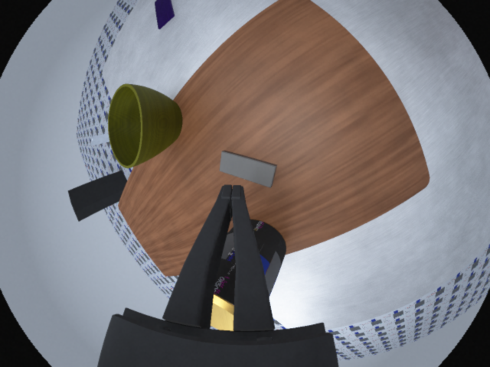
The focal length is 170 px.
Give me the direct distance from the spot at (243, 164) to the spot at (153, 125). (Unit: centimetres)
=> 9.7
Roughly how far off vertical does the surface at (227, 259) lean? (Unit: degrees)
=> 0
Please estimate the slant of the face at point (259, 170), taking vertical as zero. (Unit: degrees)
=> 90
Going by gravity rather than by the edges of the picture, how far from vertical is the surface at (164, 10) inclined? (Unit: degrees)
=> 90
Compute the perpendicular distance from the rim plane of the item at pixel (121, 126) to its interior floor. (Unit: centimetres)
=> 6.4
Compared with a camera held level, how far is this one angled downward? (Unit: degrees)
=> 59
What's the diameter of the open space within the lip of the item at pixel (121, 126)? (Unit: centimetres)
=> 8.8
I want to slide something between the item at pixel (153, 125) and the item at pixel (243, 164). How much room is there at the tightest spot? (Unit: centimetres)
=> 6.2
